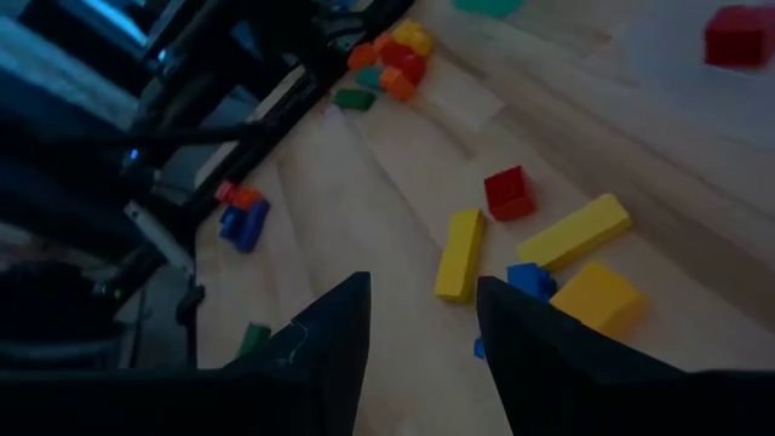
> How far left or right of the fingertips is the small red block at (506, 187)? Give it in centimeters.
7.7 cm right
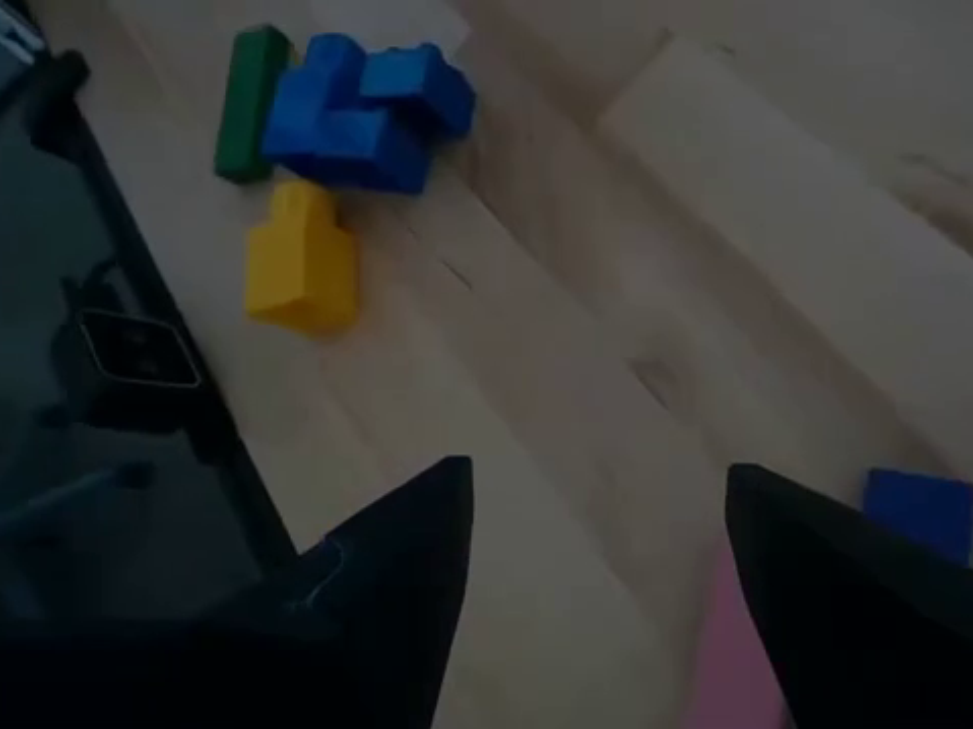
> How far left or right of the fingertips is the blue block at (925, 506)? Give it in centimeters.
8.6 cm right
